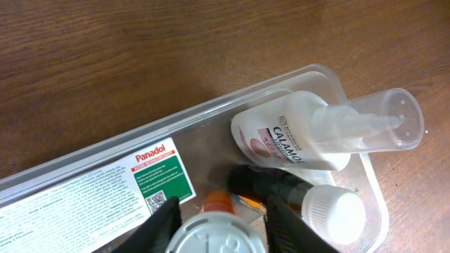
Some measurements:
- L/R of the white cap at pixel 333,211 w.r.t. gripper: right
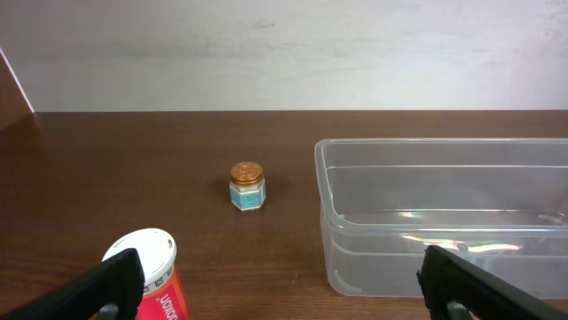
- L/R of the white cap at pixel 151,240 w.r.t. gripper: left
